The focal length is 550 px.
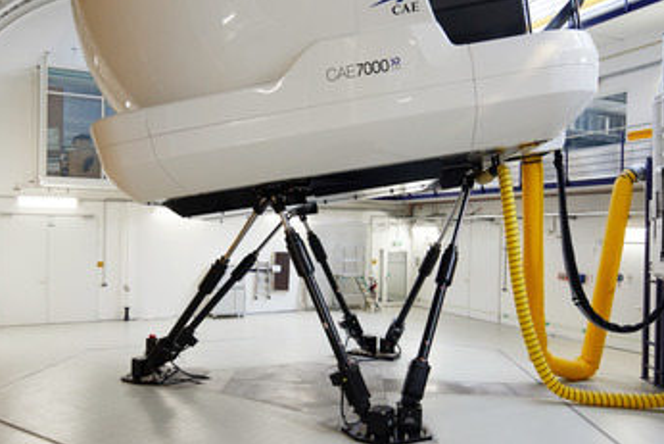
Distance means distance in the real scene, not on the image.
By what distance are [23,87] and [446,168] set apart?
8.92 m

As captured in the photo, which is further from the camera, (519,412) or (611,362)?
(611,362)

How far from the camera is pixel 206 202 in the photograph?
481 centimetres

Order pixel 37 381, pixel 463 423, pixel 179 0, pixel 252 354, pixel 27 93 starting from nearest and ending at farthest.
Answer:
pixel 179 0, pixel 463 423, pixel 37 381, pixel 252 354, pixel 27 93

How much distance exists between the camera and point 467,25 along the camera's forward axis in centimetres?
356

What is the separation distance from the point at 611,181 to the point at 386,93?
6.43 metres

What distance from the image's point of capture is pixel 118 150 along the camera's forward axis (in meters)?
3.56

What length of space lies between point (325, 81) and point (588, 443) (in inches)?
143

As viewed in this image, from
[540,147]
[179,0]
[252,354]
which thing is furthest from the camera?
[252,354]

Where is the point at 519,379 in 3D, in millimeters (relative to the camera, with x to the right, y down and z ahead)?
(2164, 1796, 6745)

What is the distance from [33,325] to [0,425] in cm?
600

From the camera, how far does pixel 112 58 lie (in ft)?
11.3

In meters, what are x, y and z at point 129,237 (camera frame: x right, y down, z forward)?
(-4.05, 0.28, 10.96)

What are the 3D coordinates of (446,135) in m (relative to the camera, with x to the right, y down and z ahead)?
(0.71, -0.55, 3.46)

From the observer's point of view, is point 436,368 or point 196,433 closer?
point 196,433

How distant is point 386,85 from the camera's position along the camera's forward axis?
3.32 m

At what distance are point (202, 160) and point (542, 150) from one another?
104 inches

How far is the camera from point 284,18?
10.8ft

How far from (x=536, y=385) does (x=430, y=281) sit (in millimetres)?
6510

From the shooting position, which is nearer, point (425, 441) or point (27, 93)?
point (425, 441)

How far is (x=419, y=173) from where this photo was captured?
4403 mm

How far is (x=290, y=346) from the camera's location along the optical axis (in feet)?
27.5

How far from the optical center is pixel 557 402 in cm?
583
